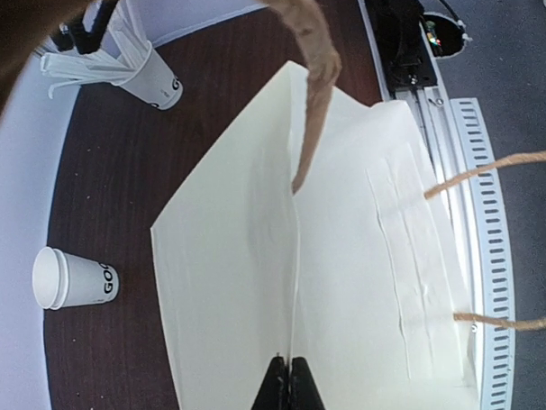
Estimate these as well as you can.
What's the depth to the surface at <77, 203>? approx. 21.0 inches
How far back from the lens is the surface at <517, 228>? approx. 10.4 inches
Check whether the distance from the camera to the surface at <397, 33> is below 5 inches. no
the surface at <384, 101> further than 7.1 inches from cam yes
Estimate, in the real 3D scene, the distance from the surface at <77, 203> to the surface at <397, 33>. approx. 25.0 inches
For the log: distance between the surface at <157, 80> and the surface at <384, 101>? approx. 13.4 inches
